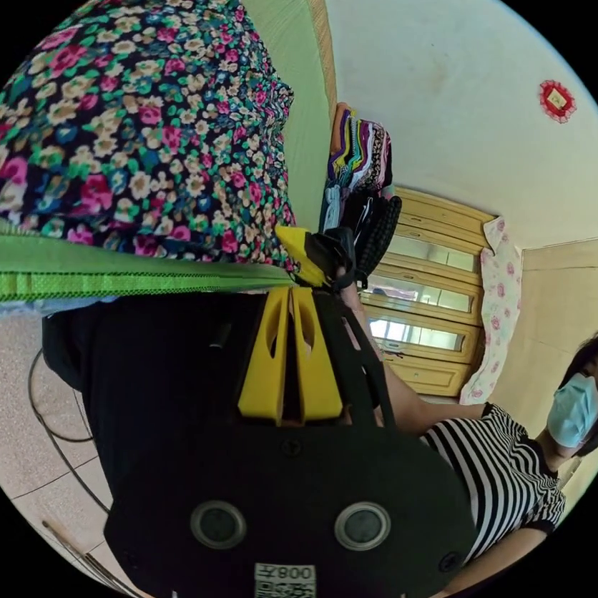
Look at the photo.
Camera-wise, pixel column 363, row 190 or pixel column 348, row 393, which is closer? Pixel column 348, row 393.
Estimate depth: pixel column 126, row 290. 10.2 centimeters.
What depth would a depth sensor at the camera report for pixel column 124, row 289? 10.0 centimeters.
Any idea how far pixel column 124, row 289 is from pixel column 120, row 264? 1.7 centimeters.
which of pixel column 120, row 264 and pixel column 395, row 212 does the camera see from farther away Pixel column 395, row 212.
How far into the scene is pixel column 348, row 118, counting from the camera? 64.7 centimeters.
